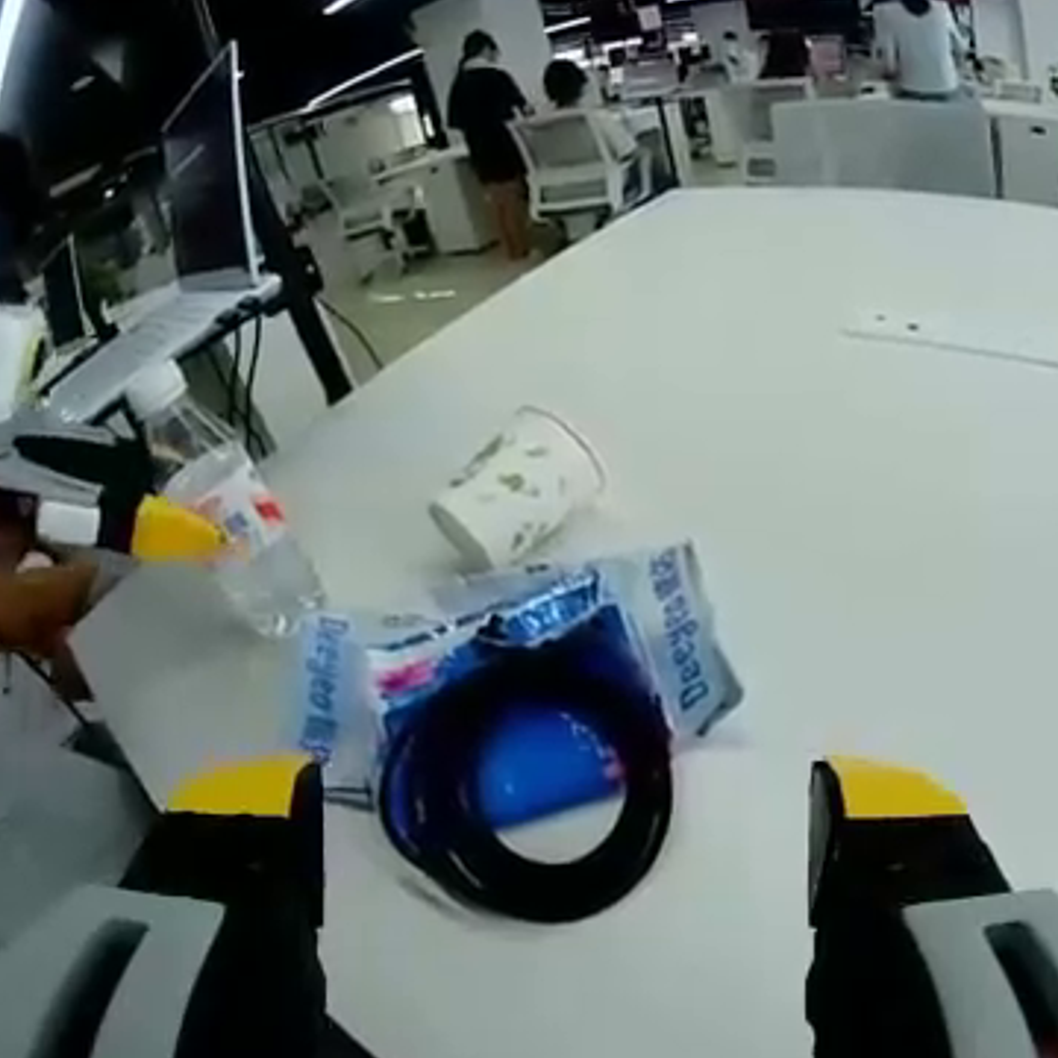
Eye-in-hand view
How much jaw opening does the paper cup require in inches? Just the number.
2.3
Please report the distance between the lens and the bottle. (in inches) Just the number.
11.0
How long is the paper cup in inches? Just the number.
3.4
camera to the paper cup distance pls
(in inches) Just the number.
12.9
